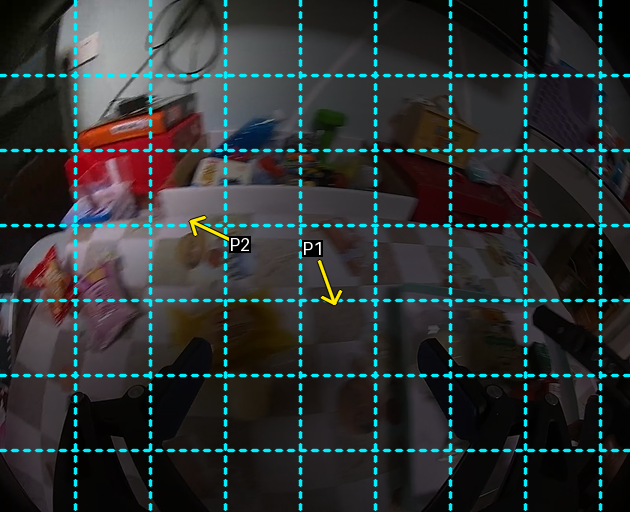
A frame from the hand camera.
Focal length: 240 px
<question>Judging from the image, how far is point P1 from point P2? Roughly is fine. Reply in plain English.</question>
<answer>I get 21 centimetres.</answer>
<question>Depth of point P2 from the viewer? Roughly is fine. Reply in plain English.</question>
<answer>Approximately 28 centimetres.</answer>
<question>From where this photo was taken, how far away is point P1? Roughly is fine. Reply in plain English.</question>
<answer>It's about 25 centimetres away.</answer>
